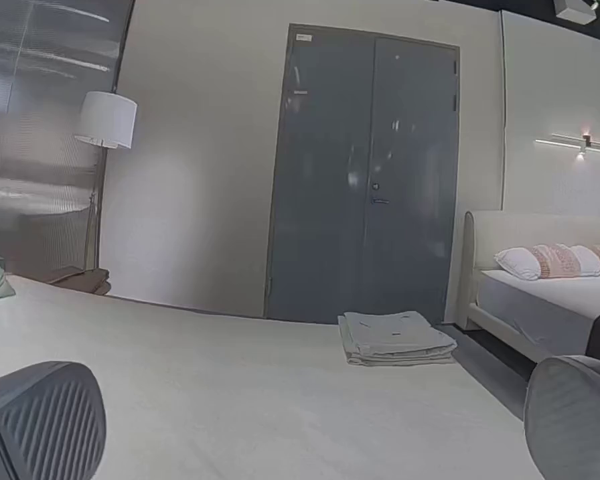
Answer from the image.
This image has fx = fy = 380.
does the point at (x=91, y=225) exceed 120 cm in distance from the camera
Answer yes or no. yes
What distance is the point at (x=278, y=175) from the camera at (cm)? Around 282.7 cm.
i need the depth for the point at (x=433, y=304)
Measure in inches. I'd say 116.3 in.
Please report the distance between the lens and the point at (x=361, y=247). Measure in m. The depth is 2.897 m.
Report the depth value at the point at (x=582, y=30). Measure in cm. It's roughly 273.6 cm from the lens.
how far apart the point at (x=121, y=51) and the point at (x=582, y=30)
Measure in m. The distance is about 4.459 m.
